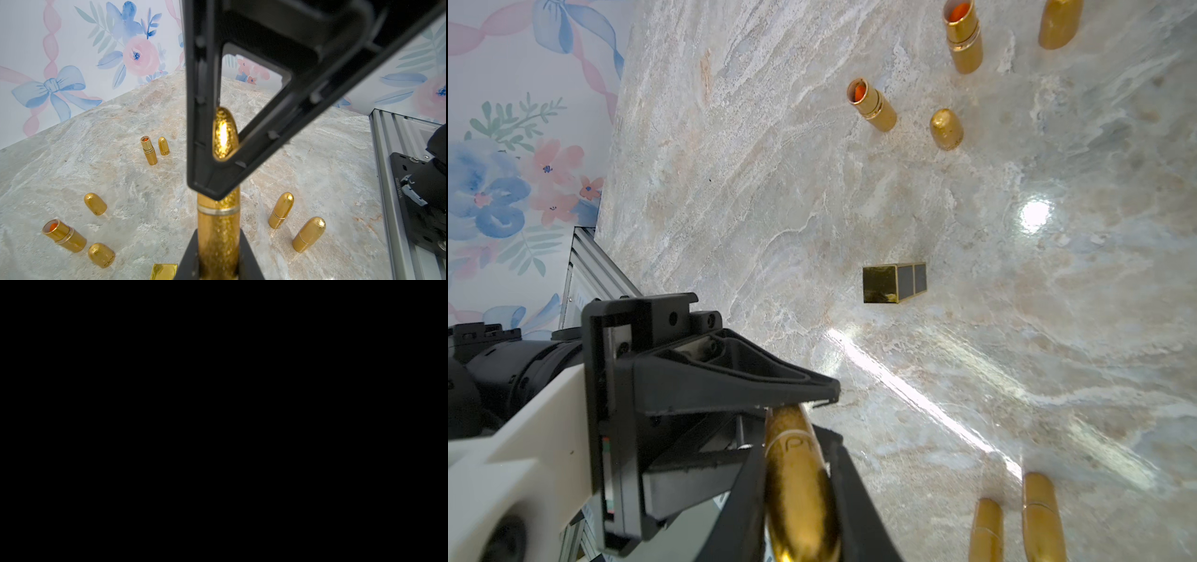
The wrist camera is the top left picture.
- is the camera less than 10 cm away from the glitter-gold lipstick located at (x=217, y=233)
- Yep
- Work out whether the surface at (x=149, y=74) or the surface at (x=406, y=148) is the more distant one. Reply in plain English.
- It would be the surface at (x=149, y=74).
- Say the depth of the surface at (x=81, y=28). Round it. Reply in plain English.
- It's 41 cm away.
- Find the distance between the glitter-gold lipstick located at (x=217, y=233) and the surface at (x=139, y=194). Round it. Reply in plain English.
- Around 26 cm.
